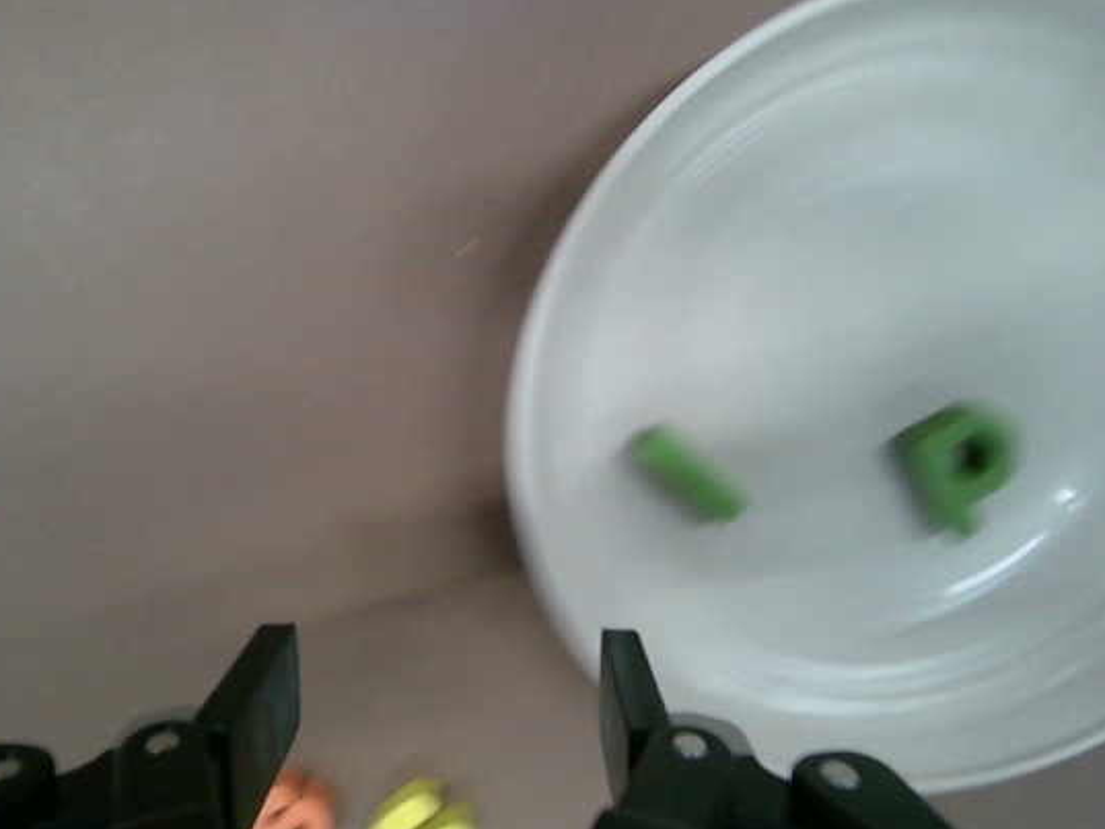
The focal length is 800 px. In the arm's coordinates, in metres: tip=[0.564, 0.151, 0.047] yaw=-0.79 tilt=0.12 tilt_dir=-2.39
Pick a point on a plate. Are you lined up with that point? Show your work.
Plate: pixel (885, 219)
Going straight down, the gripper lands at: (463, 555)
Error right in the picture: about 0.101 m
Error up in the picture: about 0.089 m
Picture right, in the arm's axes = (cos(yaw), sin(yaw)) = (cos(-0.79), sin(-0.79)) = (0.704, -0.710)
Picture up, in the arm's axes = (-sin(yaw), cos(yaw)) = (0.710, 0.704)
Move = error right * picture right + error up * picture up = 0.101 * (0.704, -0.710) + 0.089 * (0.710, 0.704) = (0.134, -0.009) m
Target = tip + move = (0.564, 0.151) + (0.134, -0.009) = (0.698, 0.142) m
Length of the move = sqrt(0.134^2 + (-0.009)^2) = 0.134 m
Lined up (within 0.02 m)? 0.134 >= 0.02, so no
